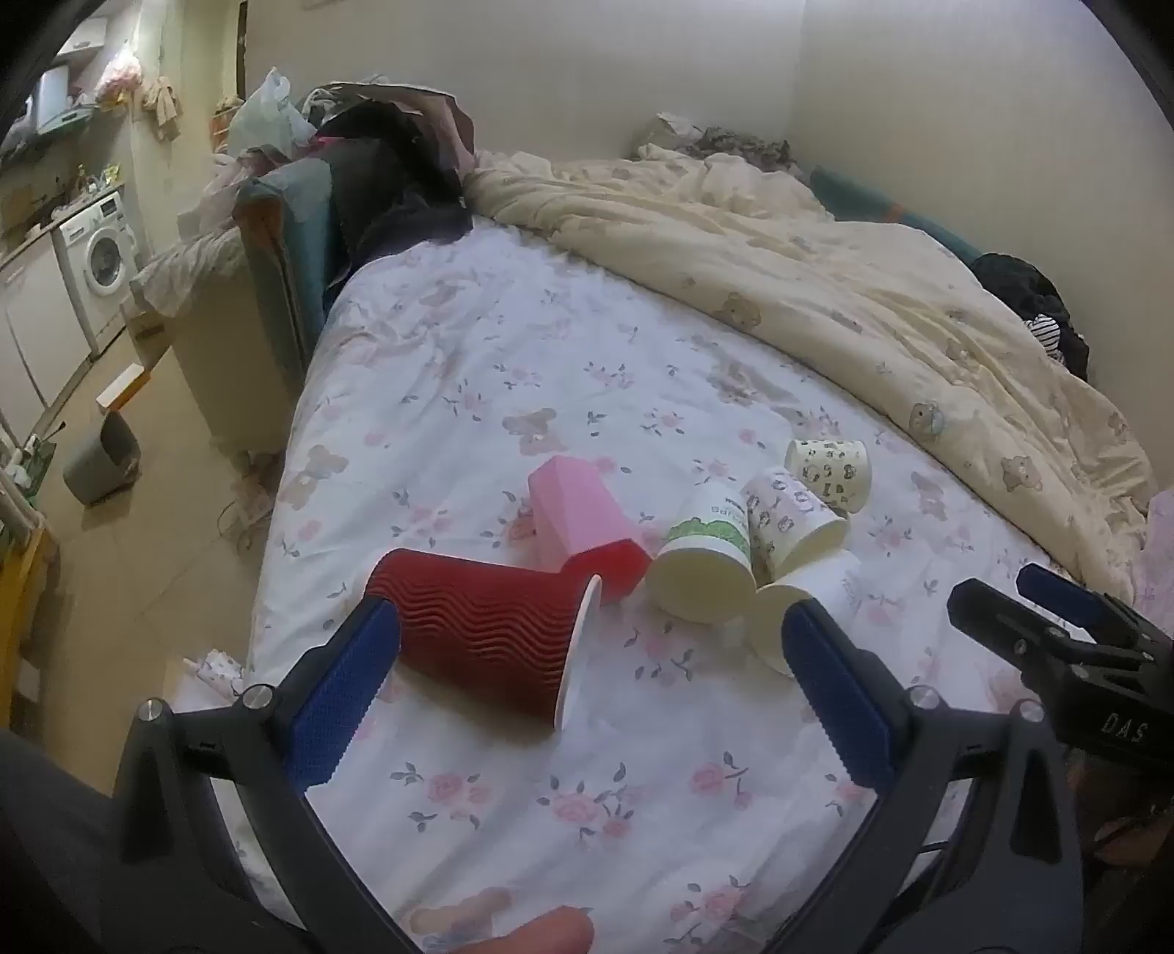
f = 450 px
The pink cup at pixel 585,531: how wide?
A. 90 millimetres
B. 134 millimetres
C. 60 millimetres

C. 60 millimetres

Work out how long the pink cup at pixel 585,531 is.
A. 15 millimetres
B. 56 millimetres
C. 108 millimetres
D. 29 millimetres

C. 108 millimetres

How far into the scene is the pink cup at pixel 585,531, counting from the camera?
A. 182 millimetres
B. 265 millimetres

B. 265 millimetres

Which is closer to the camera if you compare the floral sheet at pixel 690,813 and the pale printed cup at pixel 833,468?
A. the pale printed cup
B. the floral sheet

B. the floral sheet

